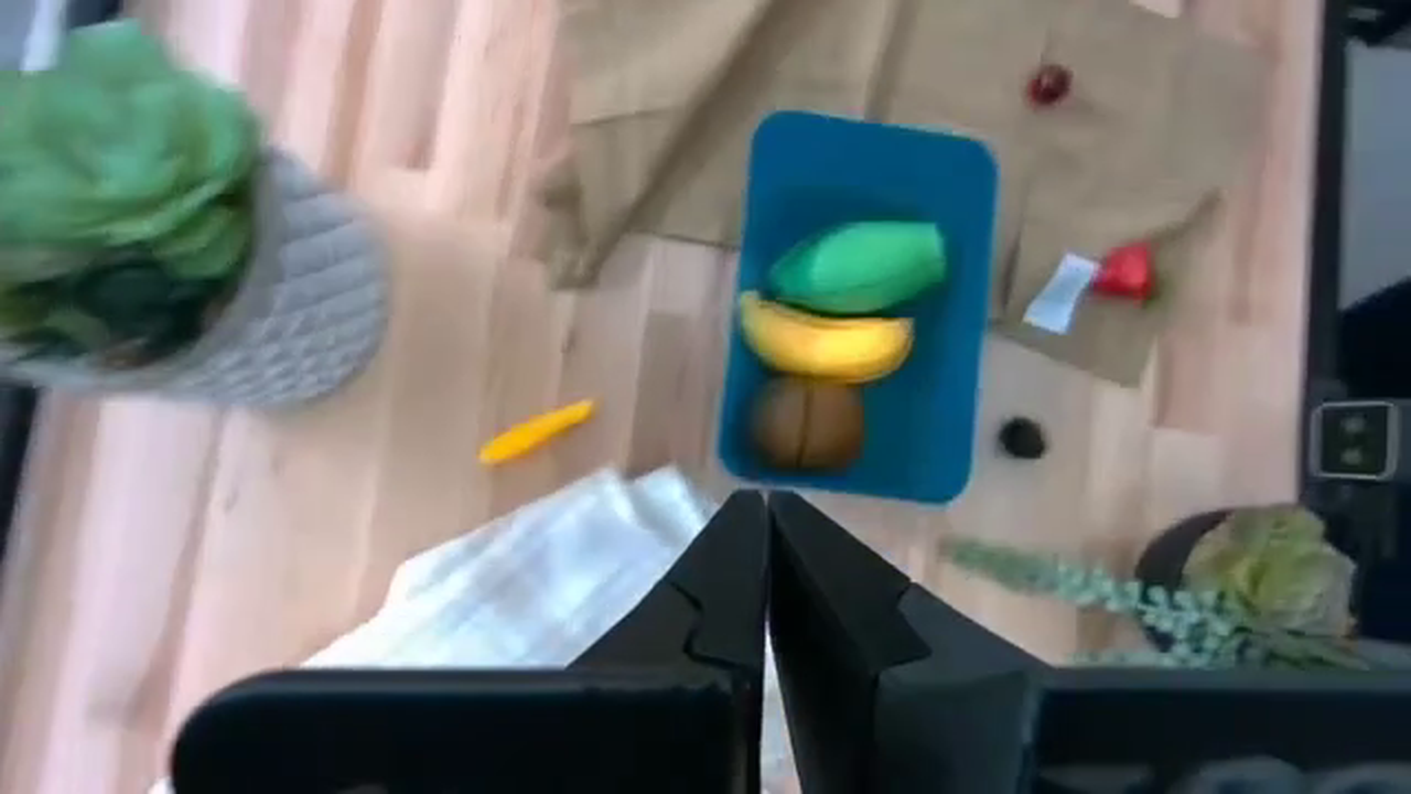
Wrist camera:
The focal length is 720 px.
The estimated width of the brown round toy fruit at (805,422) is 0.057 m.
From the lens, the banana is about 0.379 m away.
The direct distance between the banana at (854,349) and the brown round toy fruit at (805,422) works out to 0.050 m.
